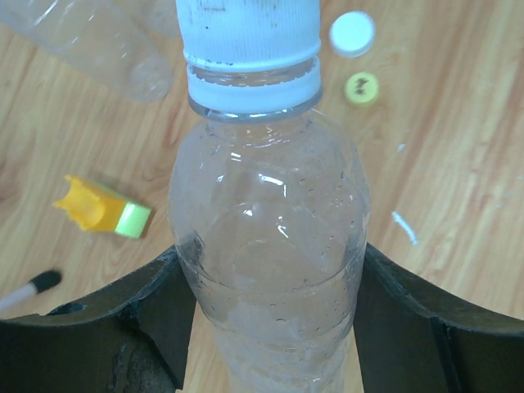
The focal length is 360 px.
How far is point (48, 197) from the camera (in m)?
0.40
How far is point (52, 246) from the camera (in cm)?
39.4
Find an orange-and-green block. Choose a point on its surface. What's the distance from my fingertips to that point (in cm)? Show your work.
Where the fingertips would meet: at (275, 241), depth: about 14.9 cm
Orange-and-green block: at (101, 209), depth: about 31.8 cm
Forward = object depth - fingertip depth = 31.8 - 14.9 = 16.9 cm
Right of the fingertips: about -15.9 cm
Down from the fingertips: about -0.9 cm
Total distance = sqrt(forward^2 + right^2 + down^2) = sqrt(16.9^2 + (-15.9)^2 + (-0.9)^2) = 23.2 cm
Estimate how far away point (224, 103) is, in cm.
7.1
